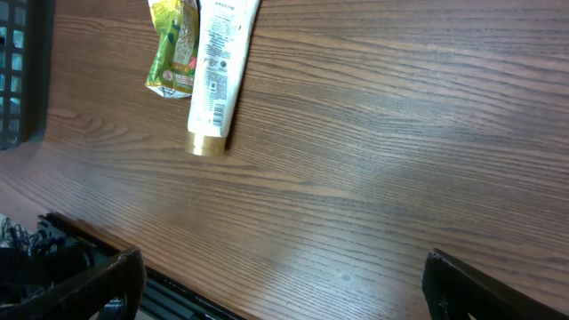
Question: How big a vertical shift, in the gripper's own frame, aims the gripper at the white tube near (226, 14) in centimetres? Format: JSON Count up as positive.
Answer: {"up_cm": 8.4}

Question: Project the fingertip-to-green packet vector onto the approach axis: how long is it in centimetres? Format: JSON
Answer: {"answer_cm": 29.6}

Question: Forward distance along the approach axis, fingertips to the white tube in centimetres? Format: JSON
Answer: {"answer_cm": 28.9}

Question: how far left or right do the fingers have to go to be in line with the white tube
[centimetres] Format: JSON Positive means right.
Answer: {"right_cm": -6.5}

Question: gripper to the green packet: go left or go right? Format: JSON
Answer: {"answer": "left"}

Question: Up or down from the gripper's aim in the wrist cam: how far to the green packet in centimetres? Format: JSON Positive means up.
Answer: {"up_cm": 2.8}

